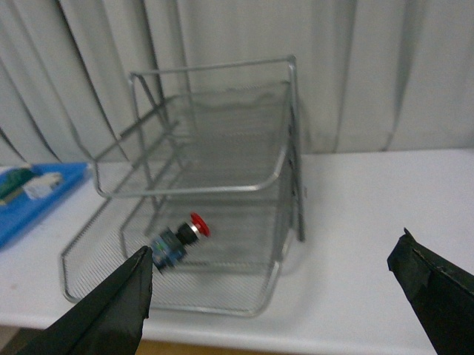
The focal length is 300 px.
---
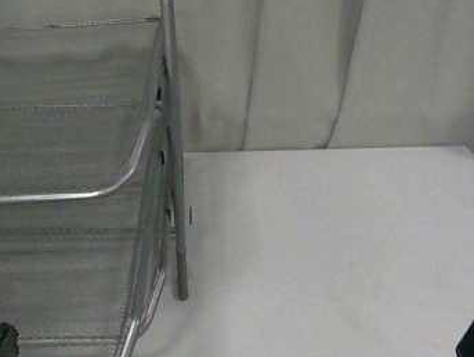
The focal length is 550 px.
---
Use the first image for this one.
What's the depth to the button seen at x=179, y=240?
approximately 362 mm
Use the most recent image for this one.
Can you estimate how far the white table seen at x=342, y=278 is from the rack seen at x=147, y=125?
approximately 273 mm
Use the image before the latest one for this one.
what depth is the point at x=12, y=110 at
approximately 748 mm
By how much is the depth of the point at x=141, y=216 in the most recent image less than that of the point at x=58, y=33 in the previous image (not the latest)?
240 mm
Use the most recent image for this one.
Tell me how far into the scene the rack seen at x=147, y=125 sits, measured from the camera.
approximately 354 mm
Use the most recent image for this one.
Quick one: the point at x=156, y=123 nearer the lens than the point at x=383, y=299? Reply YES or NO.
YES
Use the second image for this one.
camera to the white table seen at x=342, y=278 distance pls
approximately 535 mm
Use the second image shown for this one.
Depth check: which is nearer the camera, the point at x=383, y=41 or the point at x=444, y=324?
the point at x=444, y=324
